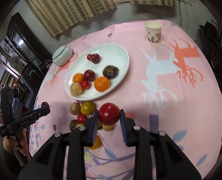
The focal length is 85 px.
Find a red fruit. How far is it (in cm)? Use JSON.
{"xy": [109, 114], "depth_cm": 10.6}
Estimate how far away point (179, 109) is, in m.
0.153
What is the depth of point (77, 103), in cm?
25.8
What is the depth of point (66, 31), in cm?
84.3
